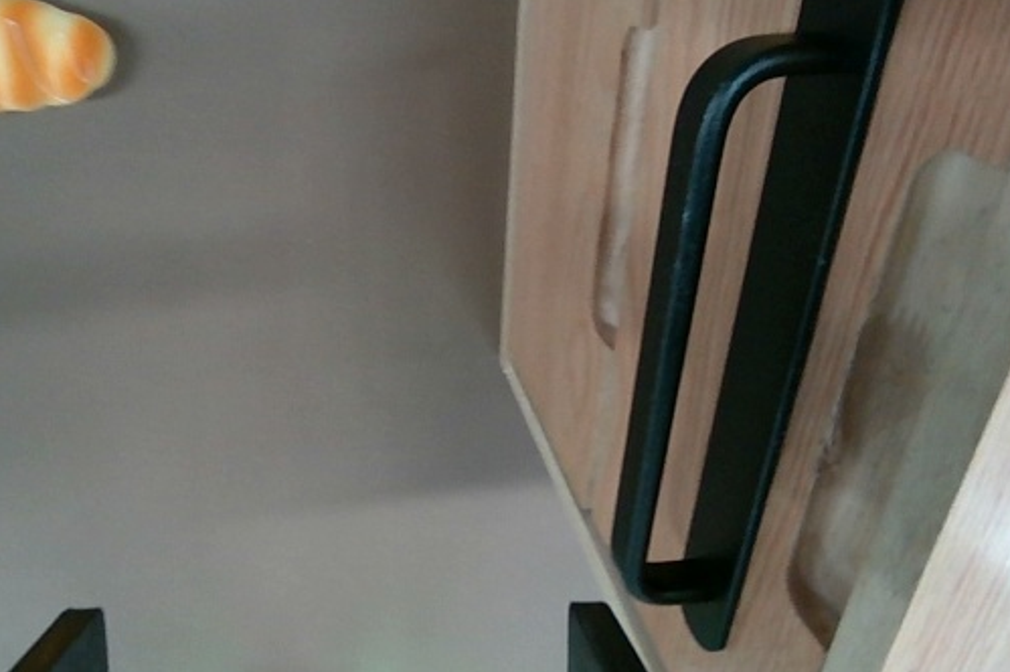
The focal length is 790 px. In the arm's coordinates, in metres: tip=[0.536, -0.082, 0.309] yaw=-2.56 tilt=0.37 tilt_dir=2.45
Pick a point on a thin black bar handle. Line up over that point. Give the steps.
Thin black bar handle: pixel (760, 59)
Where the gripper would land: (299, 144)
Error right in the image ≈ 0.096 m
Error up in the image ≈ 0.094 m
Image right, in the arm's axes = (cos(yaw), sin(yaw)) = (cos(-2.56), sin(-2.56)) = (-0.836, -0.549)
Image up, in the arm's axes = (-sin(yaw), cos(yaw)) = (0.549, -0.836)
Move = error right × image right + error up × image up = 0.096 × (-0.836, -0.549) + 0.094 × (0.549, -0.836) = (-0.029, -0.131) m
Target = tip + move = (0.536, -0.082) + (-0.029, -0.131) = (0.507, -0.213) m
Length of the move = √((-0.029)² + (-0.131)²) = 0.134 m
Lined up already (within 0.02 m)? 0.134 ≥ 0.02, so no
